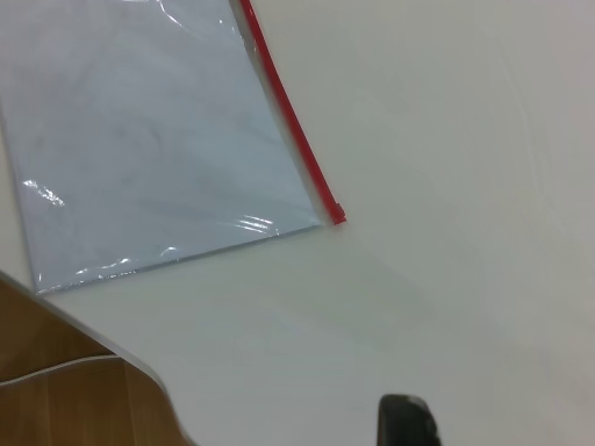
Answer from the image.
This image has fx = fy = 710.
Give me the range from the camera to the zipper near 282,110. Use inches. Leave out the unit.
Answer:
24.1
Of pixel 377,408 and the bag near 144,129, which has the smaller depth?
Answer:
pixel 377,408
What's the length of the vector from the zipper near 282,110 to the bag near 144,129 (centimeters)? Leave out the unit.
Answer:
11.9
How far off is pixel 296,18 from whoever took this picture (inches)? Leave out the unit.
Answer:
26.5
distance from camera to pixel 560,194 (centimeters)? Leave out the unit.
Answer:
59.7
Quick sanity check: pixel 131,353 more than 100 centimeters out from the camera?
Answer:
no
